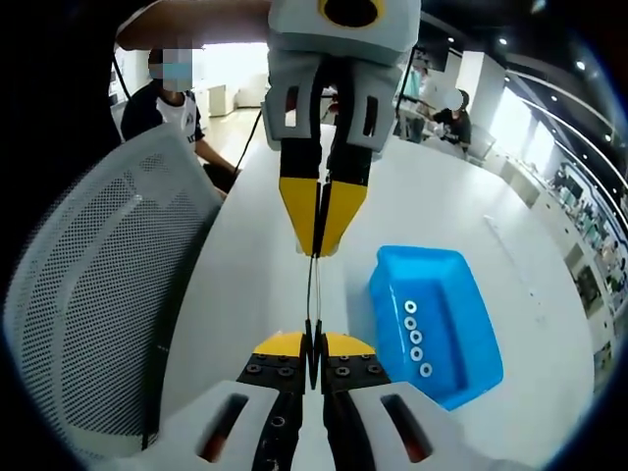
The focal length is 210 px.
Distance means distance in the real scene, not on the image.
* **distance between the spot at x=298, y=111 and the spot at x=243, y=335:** 18.7 centimeters
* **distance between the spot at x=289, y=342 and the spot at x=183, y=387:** 14.1 centimeters
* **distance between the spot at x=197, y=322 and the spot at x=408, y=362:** 21.5 centimeters
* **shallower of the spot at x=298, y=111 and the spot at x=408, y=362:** the spot at x=298, y=111
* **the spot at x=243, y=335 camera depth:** 17.4 centimeters
